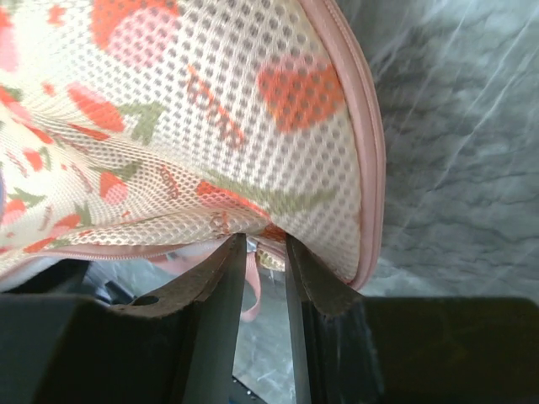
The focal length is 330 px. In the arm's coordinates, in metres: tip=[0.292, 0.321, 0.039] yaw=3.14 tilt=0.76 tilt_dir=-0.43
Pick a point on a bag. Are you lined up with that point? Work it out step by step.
Bag: at (167, 125)
Going straight down, the gripper lands at: (264, 241)
Error right in the picture ~ -0.017 m
Error up in the picture ~ 0.058 m
Picture right, in the arm's axes = (cos(yaw), sin(yaw)) = (cos(3.14), sin(3.14)) = (-1.000, 0.002)
Picture up, in the arm's axes = (-sin(yaw), cos(yaw)) = (-0.002, -1.000)
Move = error right * picture right + error up * picture up = -0.017 * (-1.000, 0.002) + 0.058 * (-0.002, -1.000) = (0.017, -0.058) m
New position = tip + move = (0.292, 0.321) + (0.017, -0.058) = (0.309, 0.263) m
Distance to move = sqrt(0.017**2 + (-0.058)**2) = 0.060 m
Lined up (within 0.02 m)? 0.060 >= 0.02, so no
